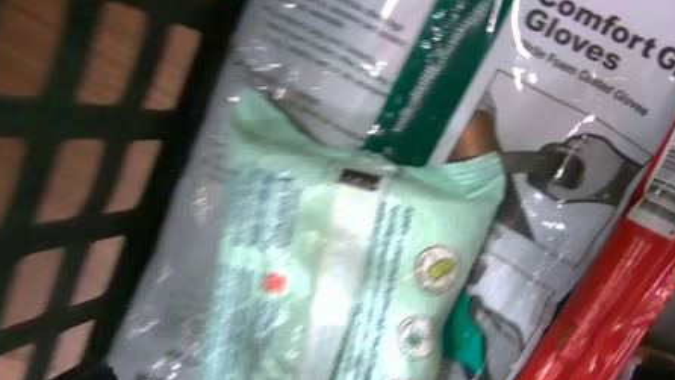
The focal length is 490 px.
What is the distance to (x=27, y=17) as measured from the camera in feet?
0.363

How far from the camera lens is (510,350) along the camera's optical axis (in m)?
0.142

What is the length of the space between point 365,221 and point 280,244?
0.084 ft

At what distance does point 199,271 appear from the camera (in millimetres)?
176

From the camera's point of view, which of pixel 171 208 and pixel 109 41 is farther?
pixel 171 208

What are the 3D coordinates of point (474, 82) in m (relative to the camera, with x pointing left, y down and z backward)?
(-0.039, -0.030, -0.138)

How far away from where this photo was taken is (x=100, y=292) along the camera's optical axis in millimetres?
173

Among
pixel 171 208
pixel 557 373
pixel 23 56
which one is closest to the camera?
pixel 23 56

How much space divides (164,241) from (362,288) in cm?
8.5

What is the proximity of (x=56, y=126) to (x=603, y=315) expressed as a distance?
5.98 inches

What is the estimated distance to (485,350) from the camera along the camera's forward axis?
0.472 ft

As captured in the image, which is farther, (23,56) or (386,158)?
(386,158)

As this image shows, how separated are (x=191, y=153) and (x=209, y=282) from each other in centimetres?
4.5

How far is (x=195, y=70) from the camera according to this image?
160 mm

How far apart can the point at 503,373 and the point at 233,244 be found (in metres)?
0.089

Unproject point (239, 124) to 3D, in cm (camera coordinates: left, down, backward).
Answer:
(3.0, -2.0, -15.6)

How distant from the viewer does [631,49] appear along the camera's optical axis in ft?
0.413

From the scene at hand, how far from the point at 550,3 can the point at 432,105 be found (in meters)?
0.041

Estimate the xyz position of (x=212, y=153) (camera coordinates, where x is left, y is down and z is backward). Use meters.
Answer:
(0.041, -0.012, -0.167)

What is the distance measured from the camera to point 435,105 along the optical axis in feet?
0.466

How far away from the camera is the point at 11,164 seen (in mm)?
124

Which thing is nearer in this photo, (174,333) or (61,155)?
(61,155)

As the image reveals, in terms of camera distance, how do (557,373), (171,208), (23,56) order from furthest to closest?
(171,208) > (557,373) > (23,56)
